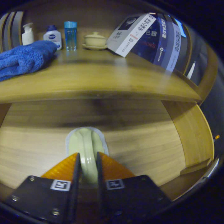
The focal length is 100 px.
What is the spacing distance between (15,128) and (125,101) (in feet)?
0.982

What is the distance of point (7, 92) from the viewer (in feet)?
0.276

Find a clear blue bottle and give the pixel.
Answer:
[71, 35]

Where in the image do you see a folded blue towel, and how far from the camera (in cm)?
(15,62), 8.1 cm

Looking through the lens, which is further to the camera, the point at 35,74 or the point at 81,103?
the point at 81,103

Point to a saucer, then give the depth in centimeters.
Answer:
(95,48), 25.6 centimeters

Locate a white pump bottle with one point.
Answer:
(28, 34)

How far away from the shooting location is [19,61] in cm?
8.6

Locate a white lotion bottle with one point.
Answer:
(53,37)

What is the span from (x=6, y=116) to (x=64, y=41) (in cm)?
36.0

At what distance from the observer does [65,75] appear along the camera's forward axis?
127 mm

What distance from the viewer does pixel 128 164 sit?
166 mm

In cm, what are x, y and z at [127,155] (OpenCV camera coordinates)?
(3.4, 9.4, 17.9)

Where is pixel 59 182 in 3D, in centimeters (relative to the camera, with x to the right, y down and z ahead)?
(-3.7, 6.4, 5.3)

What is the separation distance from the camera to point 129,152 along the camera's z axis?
0.608 feet

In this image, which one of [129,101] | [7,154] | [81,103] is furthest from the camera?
[129,101]

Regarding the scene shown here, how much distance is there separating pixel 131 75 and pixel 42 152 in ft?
0.738

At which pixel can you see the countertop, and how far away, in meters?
(87, 84), 0.117 meters

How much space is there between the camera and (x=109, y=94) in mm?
118

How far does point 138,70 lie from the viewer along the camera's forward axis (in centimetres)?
18.6

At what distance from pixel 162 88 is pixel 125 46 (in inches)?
6.81

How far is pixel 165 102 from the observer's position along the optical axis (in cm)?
30.7

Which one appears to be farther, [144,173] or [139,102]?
[139,102]
